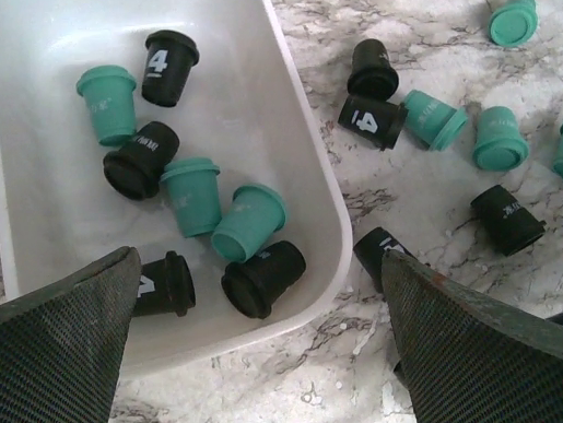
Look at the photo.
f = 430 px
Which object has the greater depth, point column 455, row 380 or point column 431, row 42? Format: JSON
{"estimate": "point column 431, row 42"}

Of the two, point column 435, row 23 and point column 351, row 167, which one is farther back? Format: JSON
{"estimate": "point column 435, row 23"}

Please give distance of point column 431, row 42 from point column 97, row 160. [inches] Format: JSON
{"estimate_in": 11.1}

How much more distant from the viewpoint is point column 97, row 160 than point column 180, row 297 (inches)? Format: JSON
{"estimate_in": 1.8}

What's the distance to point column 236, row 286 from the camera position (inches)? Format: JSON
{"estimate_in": 9.2}

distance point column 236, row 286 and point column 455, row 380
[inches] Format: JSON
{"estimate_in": 6.0}

